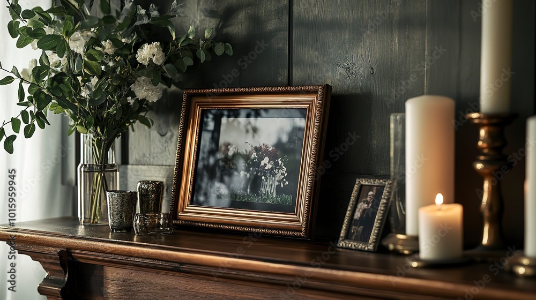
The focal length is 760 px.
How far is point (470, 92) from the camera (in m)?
1.336
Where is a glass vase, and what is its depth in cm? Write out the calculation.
Pixel: (397, 174)
Edges: (397, 233), (399, 113)
Size in pixels = √((399 - 397)² + (233 - 113)²) = 120 px
True size ≈ 21.2 cm
Depth = focal length · true size / size in pixels = 760 · 21.2 / 120 = 134.3 cm
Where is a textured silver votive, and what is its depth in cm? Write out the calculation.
Pixel: (121, 210)
Edges: (120, 232), (122, 190)
Size in pixels = √((122 - 120)² + (232 - 190)²) = 42 px
True size ≈ 8.3 cm
Depth = focal length · true size / size in pixels = 760 · 8.3 / 42 = 150.2 cm
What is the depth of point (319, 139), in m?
1.408
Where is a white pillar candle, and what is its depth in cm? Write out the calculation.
Pixel: (428, 154)
Edges: (416, 235), (433, 96)
Size in pixels = √((433 - 416)² + (235 - 96)²) = 140 px
True size ≈ 23.7 cm
Depth = focal length · true size / size in pixels = 760 · 23.7 / 140 = 128.7 cm
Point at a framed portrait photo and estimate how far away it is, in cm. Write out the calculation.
Pixel: (250, 158)
Edges: (176, 224), (328, 85)
Size in pixels = √((328 - 176)² + (224 - 85)²) = 206 px
True size ≈ 40.7 cm
Depth = focal length · true size / size in pixels = 760 · 40.7 / 206 = 150.2 cm
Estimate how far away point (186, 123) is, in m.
1.585
